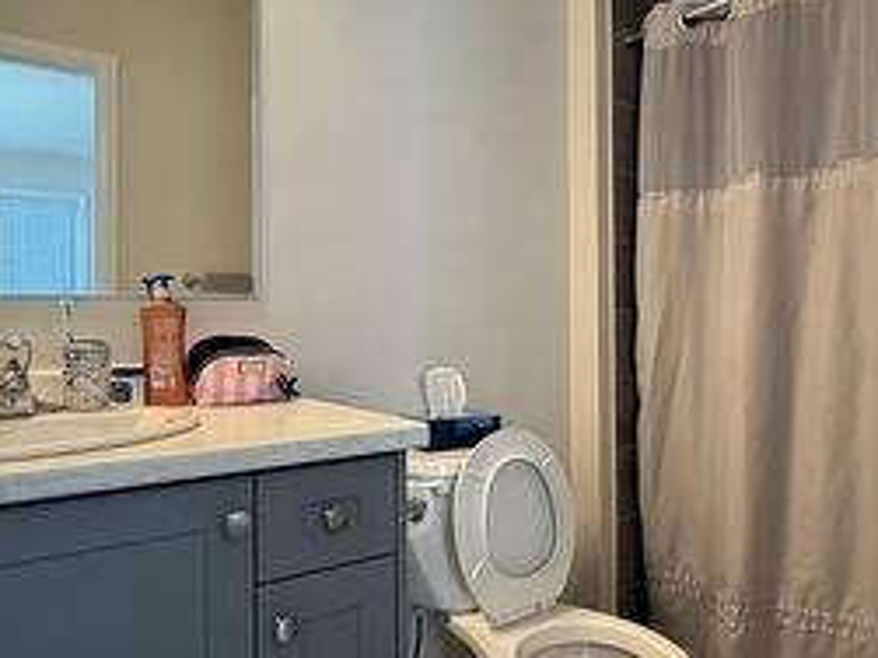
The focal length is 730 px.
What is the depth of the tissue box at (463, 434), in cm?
158.7
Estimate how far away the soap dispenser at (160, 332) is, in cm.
127.5
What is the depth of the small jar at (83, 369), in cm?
120.3
